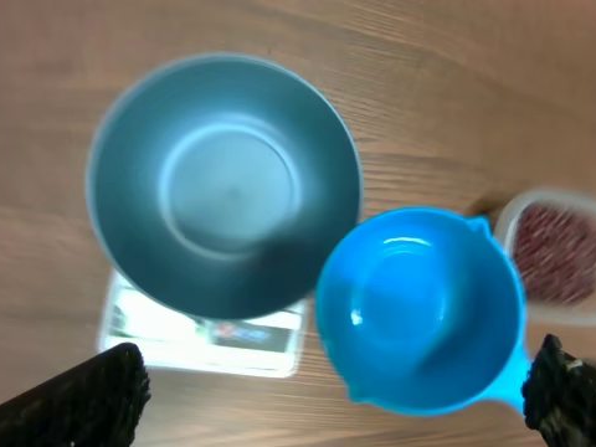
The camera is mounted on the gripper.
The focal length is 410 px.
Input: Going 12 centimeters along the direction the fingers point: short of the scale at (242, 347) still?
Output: Yes
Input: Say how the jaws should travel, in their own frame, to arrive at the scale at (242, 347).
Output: It's 86 millimeters to the left, 170 millimeters down and 189 millimeters forward.
